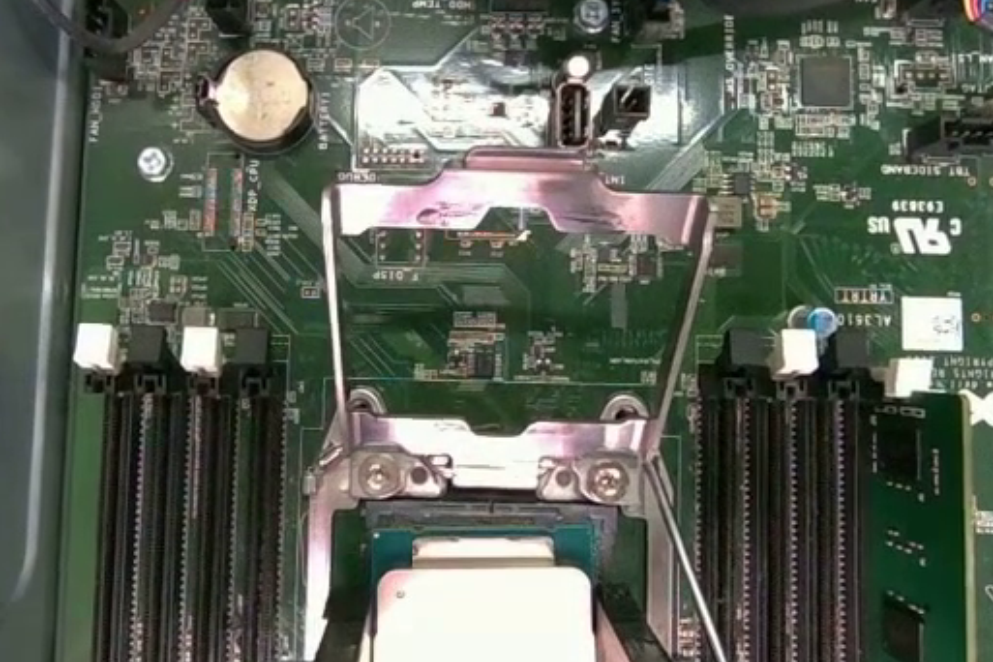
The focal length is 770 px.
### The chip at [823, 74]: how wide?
Edge to edge, the chip at [823, 74] spans 1.1 centimetres.

